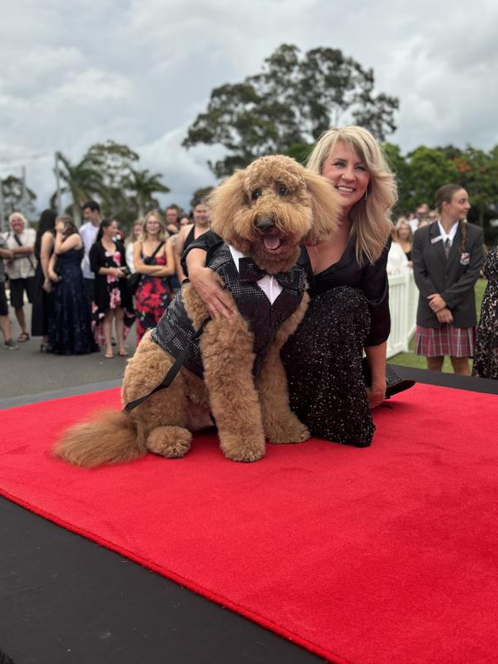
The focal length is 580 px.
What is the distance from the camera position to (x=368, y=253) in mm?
2738

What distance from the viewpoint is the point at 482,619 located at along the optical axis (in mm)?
1331

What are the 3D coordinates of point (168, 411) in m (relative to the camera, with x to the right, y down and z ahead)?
(-0.34, 0.34, 2.49)

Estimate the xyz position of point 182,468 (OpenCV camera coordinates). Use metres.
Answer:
(-0.26, 0.53, 2.30)

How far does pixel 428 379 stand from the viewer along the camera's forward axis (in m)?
3.84

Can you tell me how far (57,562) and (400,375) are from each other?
2780 mm

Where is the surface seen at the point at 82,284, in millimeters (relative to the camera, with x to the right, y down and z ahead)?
(-2098, -598, 7350)

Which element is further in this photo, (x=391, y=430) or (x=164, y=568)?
(x=391, y=430)

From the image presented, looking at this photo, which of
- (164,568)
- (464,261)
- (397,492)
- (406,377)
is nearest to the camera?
(164,568)

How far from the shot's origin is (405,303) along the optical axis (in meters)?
7.39

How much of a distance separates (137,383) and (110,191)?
37664 millimetres

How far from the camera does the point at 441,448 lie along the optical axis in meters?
2.49

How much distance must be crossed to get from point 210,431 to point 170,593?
53.1 inches

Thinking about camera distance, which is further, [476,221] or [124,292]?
[476,221]

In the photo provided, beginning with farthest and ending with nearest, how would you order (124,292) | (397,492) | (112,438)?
(124,292) → (112,438) → (397,492)

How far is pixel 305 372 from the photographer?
8.71ft

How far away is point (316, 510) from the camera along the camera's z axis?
6.26 feet

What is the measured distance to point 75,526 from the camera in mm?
1806

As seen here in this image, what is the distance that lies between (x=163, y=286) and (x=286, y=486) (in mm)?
4374

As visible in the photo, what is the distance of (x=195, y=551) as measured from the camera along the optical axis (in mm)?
1651

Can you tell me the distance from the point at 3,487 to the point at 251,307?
44.1 inches

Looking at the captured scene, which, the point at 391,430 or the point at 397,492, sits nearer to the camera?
the point at 397,492

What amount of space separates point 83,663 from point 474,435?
6.57ft
